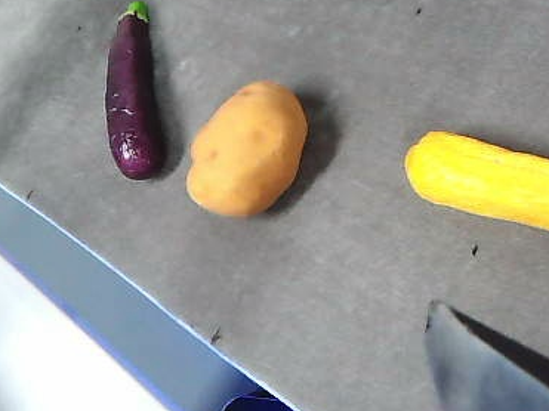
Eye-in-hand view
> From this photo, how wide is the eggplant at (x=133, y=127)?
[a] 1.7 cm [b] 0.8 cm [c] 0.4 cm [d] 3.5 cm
[d] 3.5 cm
